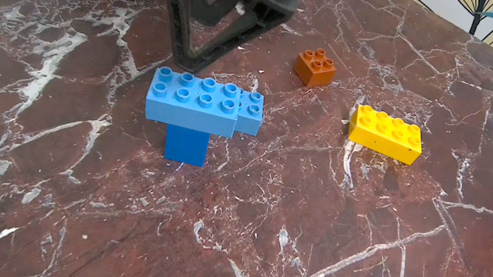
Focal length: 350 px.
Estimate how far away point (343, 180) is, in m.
0.306
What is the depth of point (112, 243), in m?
0.229
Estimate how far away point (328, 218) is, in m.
0.278
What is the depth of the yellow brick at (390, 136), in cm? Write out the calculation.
True size ≈ 7.0 cm
Edge pixels: (350, 119), (422, 150)
Apparent size = √((422 − 350)² + (150 − 119)²) = 78 px
Distance = focal length × true size ÷ apparent size = 350 × 7.0 ÷ 78 = 31.4 cm
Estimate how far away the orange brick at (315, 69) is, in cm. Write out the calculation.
True size ≈ 4.0 cm
Edge pixels: (306, 50), (323, 85)
Apparent size = √((323 − 306)² + (85 − 50)²) = 39 px
Distance = focal length × true size ÷ apparent size = 350 × 4.0 ÷ 39 = 35.9 cm
